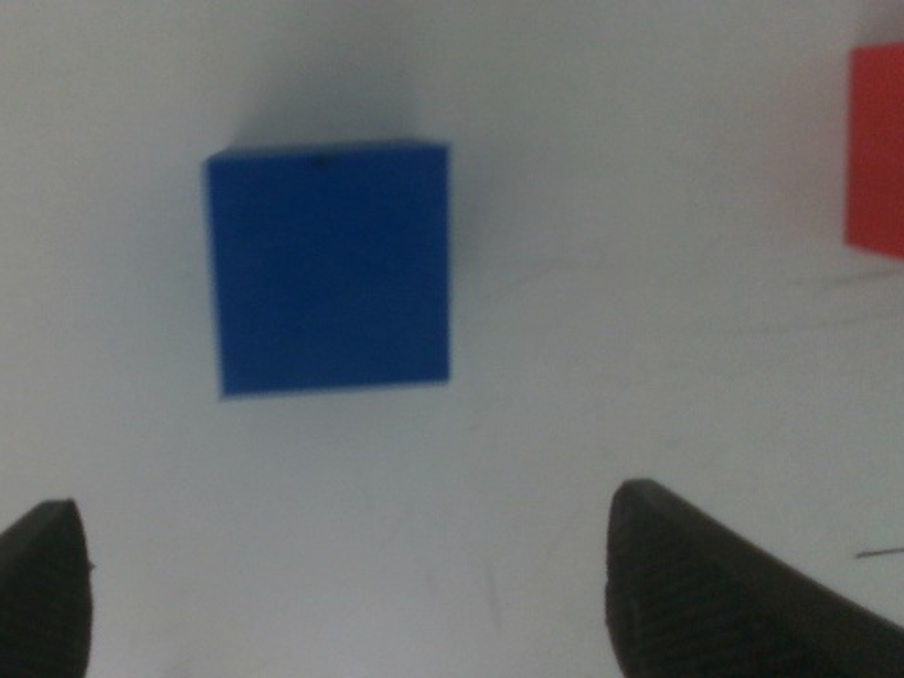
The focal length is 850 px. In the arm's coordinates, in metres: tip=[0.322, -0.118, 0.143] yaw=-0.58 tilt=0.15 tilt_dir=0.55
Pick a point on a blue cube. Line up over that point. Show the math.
Blue cube: at (330, 213)
Spot straight below the gripper: (314, 355)
Error right in the picture: about 0.002 m
Error up in the picture: about 0.043 m
Picture right, in the arm's axes = (cos(yaw), sin(yaw)) = (cos(-0.58), sin(-0.58)) = (0.836, -0.548)
Picture up, in the arm's axes = (-sin(yaw), cos(yaw)) = (0.548, 0.836)
Move = error right * picture right + error up * picture up = 0.002 * (0.836, -0.548) + 0.043 * (0.548, 0.836) = (0.025, 0.035) m
Goal = tip + move = (0.322, -0.118) + (0.025, 0.035) = (0.347, -0.083) m
Distance to move = sqrt(0.025^2 + 0.035^2) = 0.043 m
Lined up before the move (within 0.02 m)? 0.043 >= 0.02, so no
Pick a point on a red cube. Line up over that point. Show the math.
Red cube: at (889, 66)
Spot straight below the gripper: (314, 355)
Error right in the picture: about 0.137 m
Error up in the picture: about 0.070 m
Picture right, in the arm's axes = (cos(yaw), sin(yaw)) = (cos(-0.58), sin(-0.58)) = (0.836, -0.548)
Picture up, in the arm's axes = (-sin(yaw), cos(yaw)) = (0.548, 0.836)
Move = error right * picture right + error up * picture up = 0.137 * (0.836, -0.548) + 0.070 * (0.548, 0.836) = (0.153, -0.017) m
Goal = tip + move = (0.322, -0.118) + (0.153, -0.017) = (0.475, -0.135) m
Distance to move = sqrt(0.153^2 + (-0.017)^2) = 0.154 m
Lined up before the move (within 0.02 m)? 0.154 >= 0.02, so no
